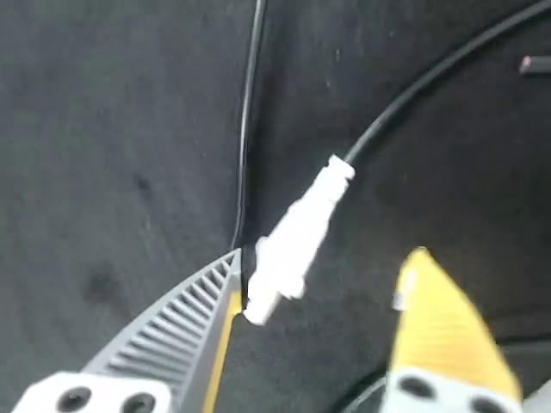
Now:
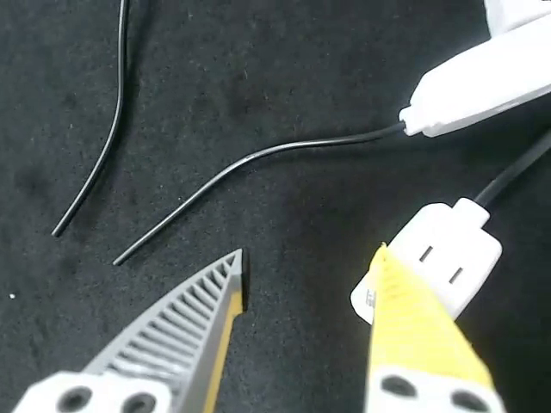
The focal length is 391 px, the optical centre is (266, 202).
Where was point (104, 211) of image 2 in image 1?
hidden
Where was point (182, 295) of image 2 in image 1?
on the gripper
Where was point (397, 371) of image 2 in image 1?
on the gripper
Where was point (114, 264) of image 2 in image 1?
hidden
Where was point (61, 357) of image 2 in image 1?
out of view
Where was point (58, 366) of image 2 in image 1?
out of view
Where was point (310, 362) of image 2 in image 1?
out of view
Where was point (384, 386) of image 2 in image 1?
on the gripper
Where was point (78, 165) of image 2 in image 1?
[159, 268]
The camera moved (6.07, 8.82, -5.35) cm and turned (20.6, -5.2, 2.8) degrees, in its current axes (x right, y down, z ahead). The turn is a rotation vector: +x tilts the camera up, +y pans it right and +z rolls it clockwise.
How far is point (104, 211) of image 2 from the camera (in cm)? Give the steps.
Match in image 1: hidden, so can't triangulate
Depth by eye ≈ 17.3 cm
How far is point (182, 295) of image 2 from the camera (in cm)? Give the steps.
Match in image 1: it moves with the camera, so can't triangulate
Depth by eye ≈ 10.5 cm
